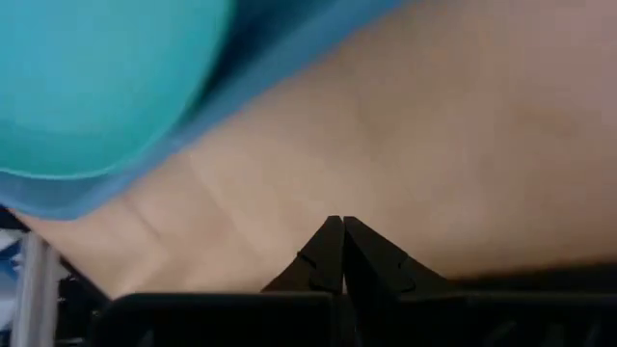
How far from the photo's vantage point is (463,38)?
9.9 centimetres

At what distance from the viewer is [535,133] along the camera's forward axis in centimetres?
10.8

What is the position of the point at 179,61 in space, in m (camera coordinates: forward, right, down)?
(0.128, -0.054, -0.047)

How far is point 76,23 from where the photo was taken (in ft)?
0.442

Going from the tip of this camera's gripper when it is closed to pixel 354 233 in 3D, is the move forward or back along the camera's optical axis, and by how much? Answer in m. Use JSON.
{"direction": "back", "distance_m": 0.022}

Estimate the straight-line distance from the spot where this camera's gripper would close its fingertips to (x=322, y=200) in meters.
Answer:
0.043

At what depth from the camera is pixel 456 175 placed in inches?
4.92

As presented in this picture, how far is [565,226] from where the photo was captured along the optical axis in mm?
123

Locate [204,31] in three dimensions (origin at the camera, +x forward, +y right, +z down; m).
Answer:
(0.119, -0.040, -0.055)

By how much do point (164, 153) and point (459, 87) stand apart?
5.45 inches

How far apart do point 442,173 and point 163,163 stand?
0.140m

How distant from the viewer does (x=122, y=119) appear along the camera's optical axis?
0.491ft

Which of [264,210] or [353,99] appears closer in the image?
[353,99]

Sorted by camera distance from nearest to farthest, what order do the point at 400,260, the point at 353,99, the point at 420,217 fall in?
the point at 400,260 < the point at 353,99 < the point at 420,217

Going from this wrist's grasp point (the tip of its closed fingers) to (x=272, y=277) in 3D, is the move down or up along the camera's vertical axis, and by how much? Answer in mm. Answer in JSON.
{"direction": "down", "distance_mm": 45}

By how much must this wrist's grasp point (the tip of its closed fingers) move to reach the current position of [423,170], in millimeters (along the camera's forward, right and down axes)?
(19, 36, -21)

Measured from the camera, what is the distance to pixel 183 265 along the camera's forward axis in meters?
0.218

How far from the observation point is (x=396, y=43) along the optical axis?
10.6 cm

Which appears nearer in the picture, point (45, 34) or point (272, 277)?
point (45, 34)

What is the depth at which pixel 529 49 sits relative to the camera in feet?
0.314

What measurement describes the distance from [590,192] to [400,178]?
0.221 ft

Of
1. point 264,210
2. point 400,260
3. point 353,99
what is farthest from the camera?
point 264,210

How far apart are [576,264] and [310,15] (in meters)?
0.146

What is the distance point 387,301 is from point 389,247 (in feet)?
0.069

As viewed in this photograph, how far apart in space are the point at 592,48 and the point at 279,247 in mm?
154

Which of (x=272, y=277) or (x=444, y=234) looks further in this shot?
(x=272, y=277)

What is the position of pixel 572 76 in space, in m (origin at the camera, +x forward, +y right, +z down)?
(0.096, 0.082, -0.031)
